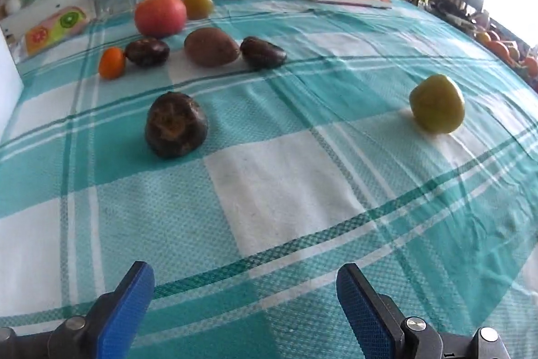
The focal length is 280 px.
The span of the dark wrinkled fruit seen at 176,130 from edge to edge is 4.1cm.
The image puts the yellow-green fruit seen at 437,103 at a depth of 17.8cm.
The brown kiwi and the dark wrinkled fruit seen at 176,130 differ in depth, and the closer of them is the dark wrinkled fruit.
The red tomato is at a depth of 28.1cm.
